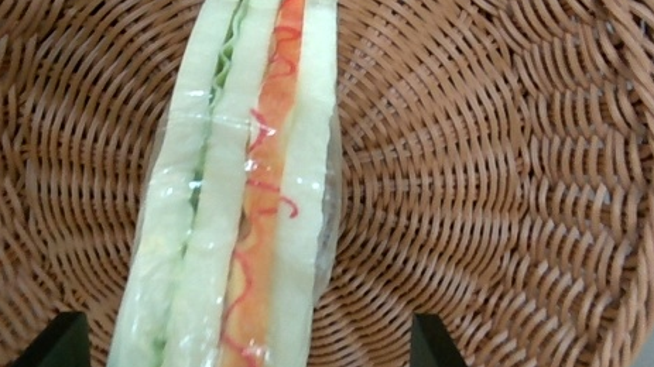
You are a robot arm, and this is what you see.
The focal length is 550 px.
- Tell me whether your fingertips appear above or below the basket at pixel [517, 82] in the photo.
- Below
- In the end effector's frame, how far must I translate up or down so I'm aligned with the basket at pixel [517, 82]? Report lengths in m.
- Up 0.068m
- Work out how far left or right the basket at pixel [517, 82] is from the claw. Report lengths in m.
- Right 0.103m
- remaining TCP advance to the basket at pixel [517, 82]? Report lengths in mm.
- 70mm
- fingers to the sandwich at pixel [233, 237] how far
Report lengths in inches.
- 1.3in
